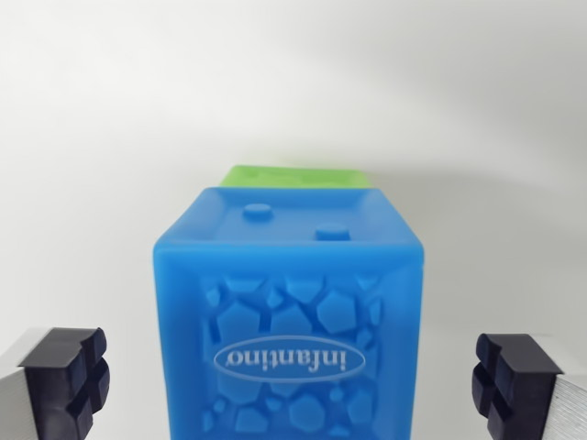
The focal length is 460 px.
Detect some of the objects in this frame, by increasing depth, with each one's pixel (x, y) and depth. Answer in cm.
1. blue toy block: [284, 313]; 9.6 cm
2. green toy block: [238, 176]; 17.2 cm

